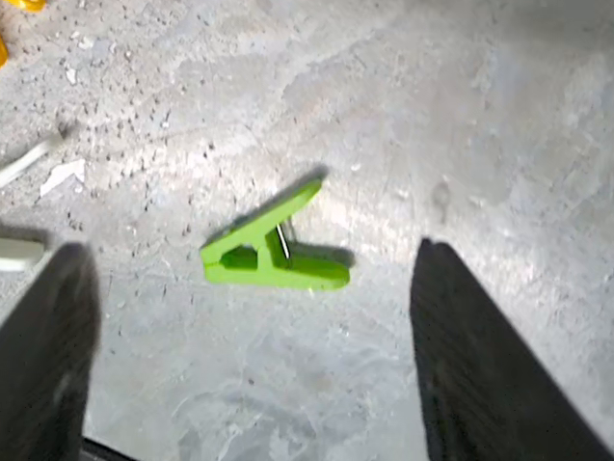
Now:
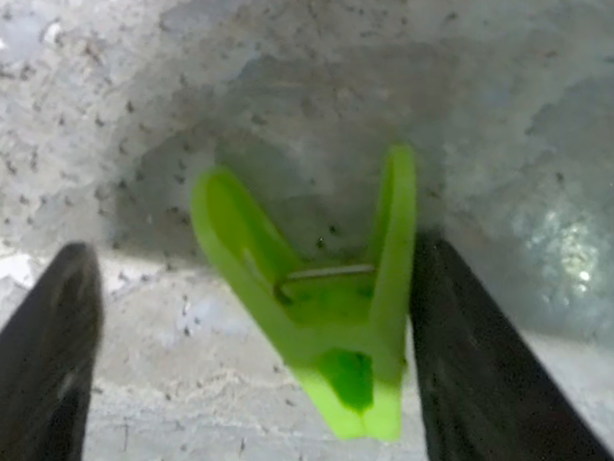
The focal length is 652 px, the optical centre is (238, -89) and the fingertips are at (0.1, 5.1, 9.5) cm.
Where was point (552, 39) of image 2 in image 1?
[287, 55]
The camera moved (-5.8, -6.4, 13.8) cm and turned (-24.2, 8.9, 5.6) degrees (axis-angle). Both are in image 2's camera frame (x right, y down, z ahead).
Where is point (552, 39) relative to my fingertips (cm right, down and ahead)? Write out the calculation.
Match in image 1: (287, 55)
Lens distortion: small
With the camera's turn undone = (287, 55) rotated by (24.2, -8.9, -5.6) degrees = (184, -225)
Disparity in x = 184 - 552 = -368 px
Pixels from centre = 184 - 238 = -54 px
Depth = (focal length * move right - pixels from centre * move ahead) / disparity = (652 * (-5.8) - (-54) * 13.8) / (-368) = (-3781.6 - (-745.2)) / (-368) = -3036.4 / (-368) = 8.3 cm
Right of the camera = (x - centre x) * depth / focal length = (552 - 238) * 8.3 / 652 = 4.0 cm
Down from the camera = (y - centre y) * depth / focal length = (39 - (-89)) * 8.3 / 652 = 1.6 cm
Offset = (right, down, depth) - fingertips = (4.0, 1.6, 8.3) - (0.1, 5.1, 9.5) = (3.9, -3.5, -1.2) cm
Would the fingertips close on that exact spot? no
